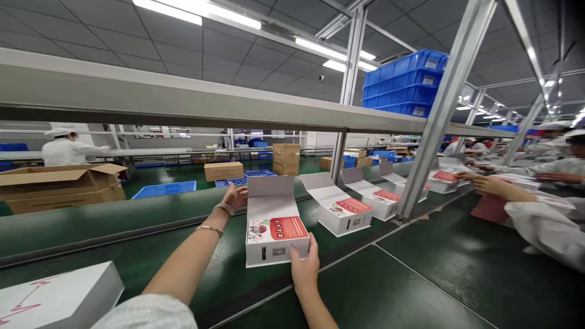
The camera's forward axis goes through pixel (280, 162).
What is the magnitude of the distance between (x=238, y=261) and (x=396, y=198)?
0.667 meters

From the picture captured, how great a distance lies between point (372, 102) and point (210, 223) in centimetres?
72.9

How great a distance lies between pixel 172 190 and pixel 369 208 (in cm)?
160.6

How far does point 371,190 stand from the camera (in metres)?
0.674

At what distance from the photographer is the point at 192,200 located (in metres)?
0.752

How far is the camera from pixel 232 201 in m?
0.422

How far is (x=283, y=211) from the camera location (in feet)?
1.506

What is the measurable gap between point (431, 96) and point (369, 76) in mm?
227

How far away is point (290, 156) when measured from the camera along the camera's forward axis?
278.2 cm

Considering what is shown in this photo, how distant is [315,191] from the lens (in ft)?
2.043

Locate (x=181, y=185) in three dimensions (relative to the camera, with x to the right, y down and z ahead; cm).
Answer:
(-97.3, 29.6, 140.0)

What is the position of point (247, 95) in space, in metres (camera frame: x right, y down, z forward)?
(-0.044, -0.119, 0.188)

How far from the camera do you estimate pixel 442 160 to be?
130.10 inches

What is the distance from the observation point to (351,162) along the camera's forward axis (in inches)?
148.56

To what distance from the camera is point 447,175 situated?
3.008ft

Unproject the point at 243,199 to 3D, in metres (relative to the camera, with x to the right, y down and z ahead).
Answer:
(-0.126, 0.165, 0.484)
